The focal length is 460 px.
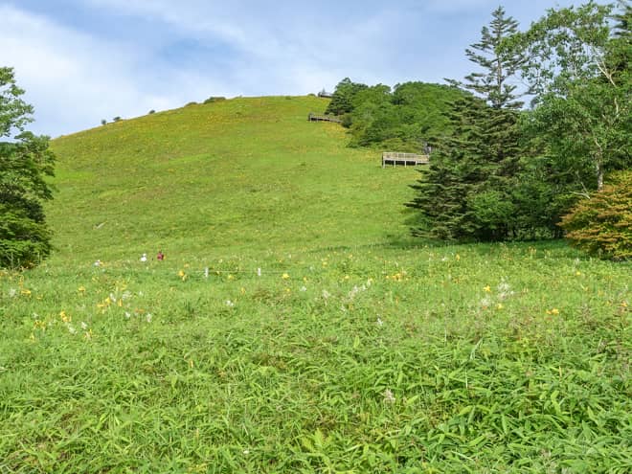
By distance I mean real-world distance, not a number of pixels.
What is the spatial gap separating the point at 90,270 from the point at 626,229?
51.3 ft

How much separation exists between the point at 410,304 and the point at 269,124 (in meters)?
68.4

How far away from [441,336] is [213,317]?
3701 millimetres

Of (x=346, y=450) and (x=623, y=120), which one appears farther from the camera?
(x=623, y=120)

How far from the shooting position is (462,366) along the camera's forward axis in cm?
521

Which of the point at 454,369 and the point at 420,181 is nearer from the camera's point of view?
the point at 454,369

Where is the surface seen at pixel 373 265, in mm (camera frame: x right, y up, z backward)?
(1700, -843, -13586)

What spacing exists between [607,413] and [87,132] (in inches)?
3475

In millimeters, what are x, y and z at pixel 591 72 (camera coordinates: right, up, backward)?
(9617, 5754, -16172)

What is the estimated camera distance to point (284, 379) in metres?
5.46

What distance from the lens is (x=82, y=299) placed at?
29.5 ft

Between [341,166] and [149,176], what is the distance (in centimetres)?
2106

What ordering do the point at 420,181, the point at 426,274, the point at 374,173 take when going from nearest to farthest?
the point at 426,274, the point at 420,181, the point at 374,173

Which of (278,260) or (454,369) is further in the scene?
(278,260)

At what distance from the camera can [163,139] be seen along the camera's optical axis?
6744 centimetres

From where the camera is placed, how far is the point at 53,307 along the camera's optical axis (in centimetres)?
823

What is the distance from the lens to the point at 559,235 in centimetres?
2173

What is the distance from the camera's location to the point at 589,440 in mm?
4172

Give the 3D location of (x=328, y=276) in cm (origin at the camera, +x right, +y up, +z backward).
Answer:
(33, -101, -1194)

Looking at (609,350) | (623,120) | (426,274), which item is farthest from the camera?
(623,120)

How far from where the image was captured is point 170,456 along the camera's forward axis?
14.7ft

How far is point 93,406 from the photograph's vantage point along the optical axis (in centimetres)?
509

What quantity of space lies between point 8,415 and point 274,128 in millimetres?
67547
